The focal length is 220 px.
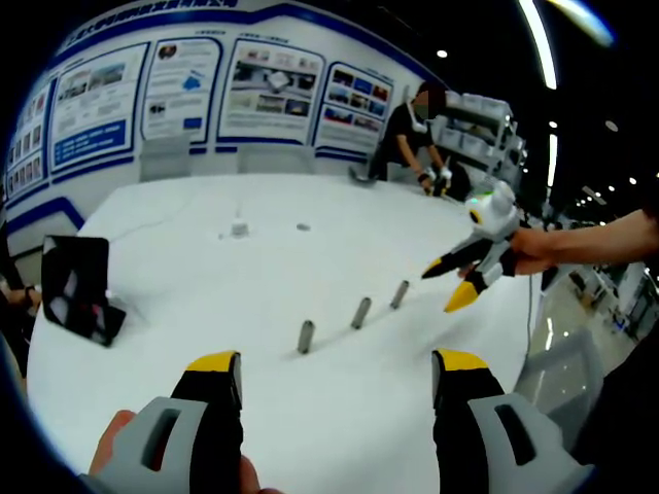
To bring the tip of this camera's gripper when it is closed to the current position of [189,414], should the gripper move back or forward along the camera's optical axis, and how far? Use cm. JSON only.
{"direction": "back", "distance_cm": 6.9}

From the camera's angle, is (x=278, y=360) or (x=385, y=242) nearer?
(x=278, y=360)

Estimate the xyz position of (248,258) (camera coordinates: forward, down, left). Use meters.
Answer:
(0.402, 0.013, 0.164)

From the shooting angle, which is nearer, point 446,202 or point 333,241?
point 333,241

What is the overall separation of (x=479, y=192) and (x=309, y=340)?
99.54 inches

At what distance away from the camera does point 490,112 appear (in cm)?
155.1

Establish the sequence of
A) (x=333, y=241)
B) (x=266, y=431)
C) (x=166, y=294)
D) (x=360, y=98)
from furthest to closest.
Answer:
(x=360, y=98)
(x=333, y=241)
(x=166, y=294)
(x=266, y=431)

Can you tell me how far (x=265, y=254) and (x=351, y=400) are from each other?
31.5 cm

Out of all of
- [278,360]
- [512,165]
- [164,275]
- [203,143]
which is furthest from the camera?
[512,165]

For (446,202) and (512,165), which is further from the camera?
(512,165)

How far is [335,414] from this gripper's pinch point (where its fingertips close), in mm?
145

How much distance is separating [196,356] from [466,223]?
127.0 cm

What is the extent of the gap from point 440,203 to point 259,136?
1692mm

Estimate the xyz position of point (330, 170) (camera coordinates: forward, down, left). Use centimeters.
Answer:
(245.8, -96.7, 3.7)

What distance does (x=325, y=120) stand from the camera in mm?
2053

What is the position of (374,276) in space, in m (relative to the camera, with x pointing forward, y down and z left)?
(0.441, 0.049, -0.084)

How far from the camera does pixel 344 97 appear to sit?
1.964 meters

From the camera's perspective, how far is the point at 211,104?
1.364 meters

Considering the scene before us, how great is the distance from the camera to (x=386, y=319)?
0.342m

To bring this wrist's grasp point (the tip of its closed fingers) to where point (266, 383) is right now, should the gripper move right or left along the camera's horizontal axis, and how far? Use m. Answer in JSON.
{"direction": "left", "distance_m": 0.081}

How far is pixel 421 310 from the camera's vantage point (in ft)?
1.240

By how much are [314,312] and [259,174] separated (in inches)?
33.84

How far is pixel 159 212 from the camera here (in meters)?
0.474

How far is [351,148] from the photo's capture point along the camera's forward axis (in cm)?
243.0

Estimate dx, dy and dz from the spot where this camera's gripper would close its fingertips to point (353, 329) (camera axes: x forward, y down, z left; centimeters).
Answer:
(19.6, 5.7, -2.7)

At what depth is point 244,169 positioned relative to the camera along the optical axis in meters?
0.942

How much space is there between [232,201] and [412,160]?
1237mm
